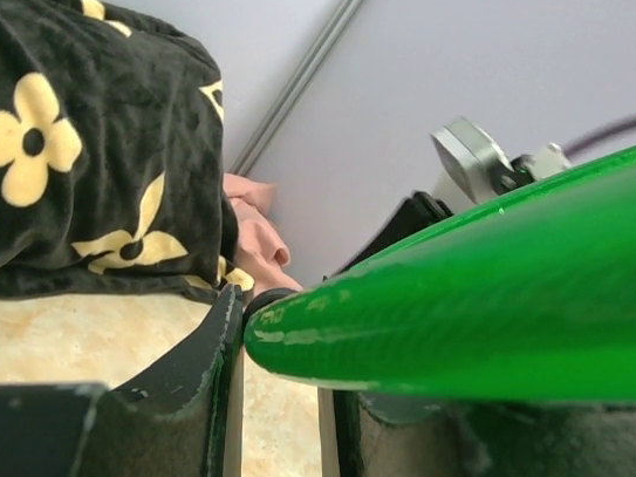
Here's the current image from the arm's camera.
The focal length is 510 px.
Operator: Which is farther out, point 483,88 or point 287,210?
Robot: point 287,210
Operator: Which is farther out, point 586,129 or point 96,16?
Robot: point 586,129
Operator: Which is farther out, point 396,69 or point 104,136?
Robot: point 396,69
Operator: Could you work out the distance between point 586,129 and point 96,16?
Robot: 0.720 metres
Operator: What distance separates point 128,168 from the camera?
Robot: 0.526 metres
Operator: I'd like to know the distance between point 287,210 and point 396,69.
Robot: 0.346 metres
